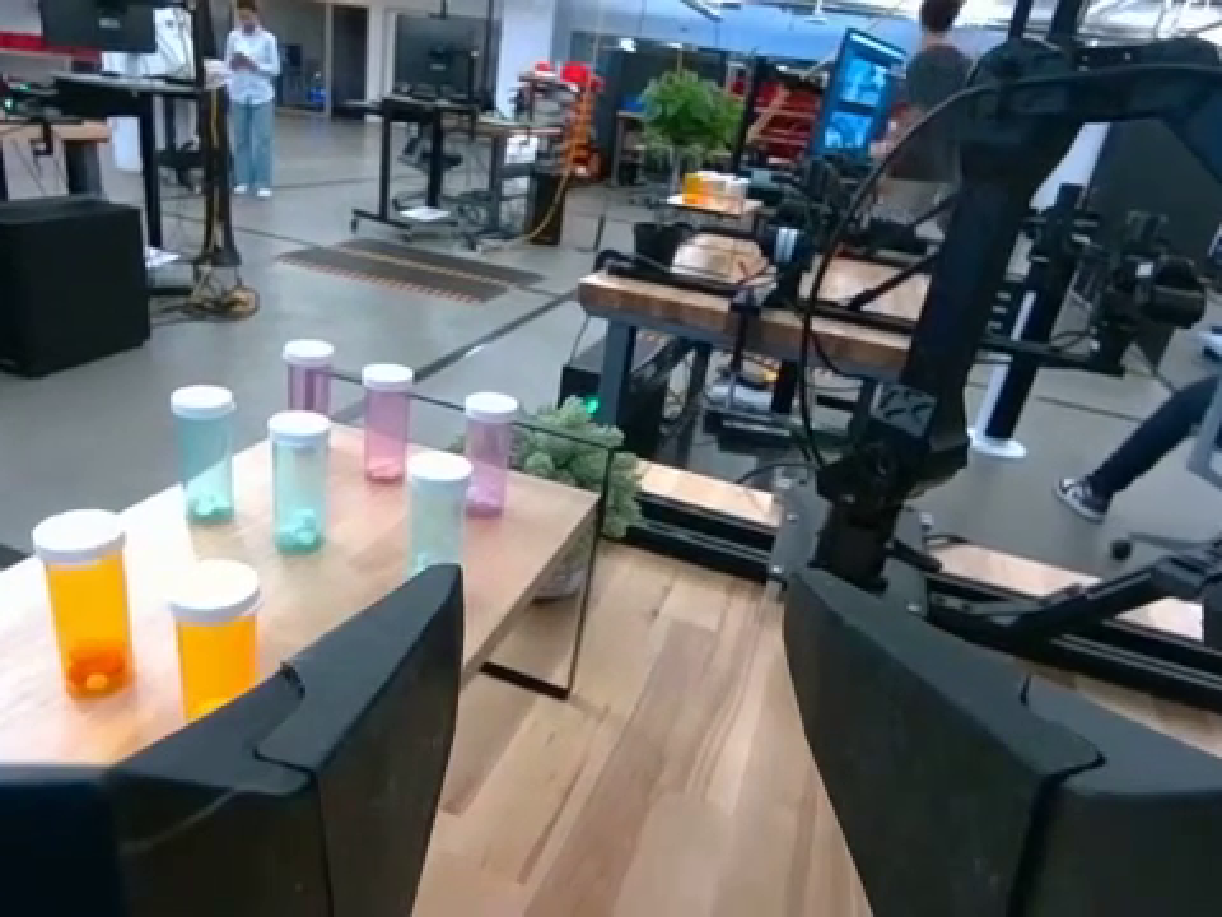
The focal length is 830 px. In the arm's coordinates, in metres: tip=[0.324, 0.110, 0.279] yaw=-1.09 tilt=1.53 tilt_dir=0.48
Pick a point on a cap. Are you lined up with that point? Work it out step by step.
Cap: pixel (199, 403)
Where the gripper would land, going straight down: below the picture
Error right in the picture ≈ -0.173 m
Error up in the picture ≈ 0.266 m
Picture right, in the arm's axes = (cos(yaw), sin(yaw)) = (cos(-1.09), sin(-1.09)) = (0.462, -0.887)
Picture up, in the arm's axes = (-sin(yaw), cos(yaw)) = (0.887, 0.462)
Move = error right * picture right + error up * picture up = -0.173 * (0.462, -0.887) + 0.266 * (0.887, 0.462) = (0.156, 0.276) m
Target = tip + move = (0.324, 0.110) + (0.156, 0.276) = (0.480, 0.386) m
Length of the move = sqrt(0.156^2 + 0.276^2) = 0.317 m
Lined up (within 0.02 m)? 0.317 >= 0.02, so no
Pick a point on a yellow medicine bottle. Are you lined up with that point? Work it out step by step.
Yellow medicine bottle: pixel (77, 536)
Where the gripper would land, going straight down: below the picture
Error right in the picture ≈ -0.162 m
Error up in the picture ≈ 0.142 m
Picture right, in the arm's axes = (cos(yaw), sin(yaw)) = (cos(-1.09), sin(-1.09)) = (0.462, -0.887)
Picture up, in the arm's axes = (-sin(yaw), cos(yaw)) = (0.887, 0.462)
Move = error right * picture right + error up * picture up = -0.162 * (0.462, -0.887) + 0.142 * (0.887, 0.462) = (0.051, 0.209) m
Target = tip + move = (0.324, 0.110) + (0.051, 0.209) = (0.375, 0.319) m
Length of the move = sqrt(0.051^2 + 0.209^2) = 0.215 m
Lined up (within 0.02 m)? 0.215 >= 0.02, so no
